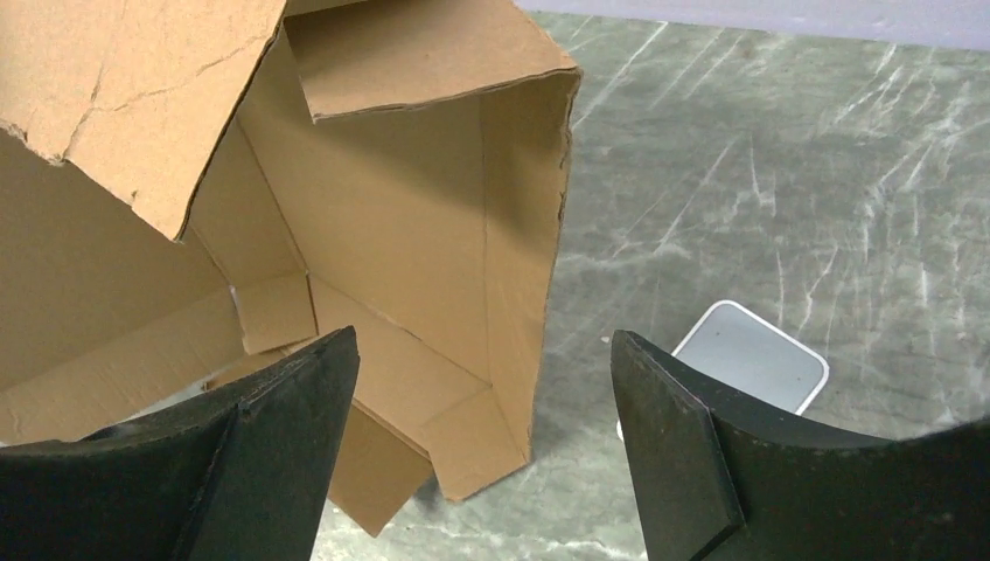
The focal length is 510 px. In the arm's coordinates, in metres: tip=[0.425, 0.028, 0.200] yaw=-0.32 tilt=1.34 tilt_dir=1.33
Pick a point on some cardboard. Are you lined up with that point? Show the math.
Cardboard: pixel (328, 139)
Spot straight below the gripper: (596, 437)
Offset right in the picture ≈ -0.098 m
Offset up in the picture ≈ 0.127 m
Picture right, in the arm's axes = (cos(yaw), sin(yaw)) = (cos(-0.32), sin(-0.32)) = (0.949, -0.315)
Picture up, in the arm's axes = (-sin(yaw), cos(yaw)) = (0.315, 0.949)
Move = offset right · picture right + offset up · picture up = -0.098 · (0.949, -0.315) + 0.127 · (0.315, 0.949) = (-0.053, 0.151) m
Goal = tip + move = (0.425, 0.028) + (-0.053, 0.151) = (0.372, 0.179) m
Length of the move = √((-0.053)² + 0.151²) = 0.160 m
Lined up (within 0.02 m)? 0.160 ≥ 0.02, so no
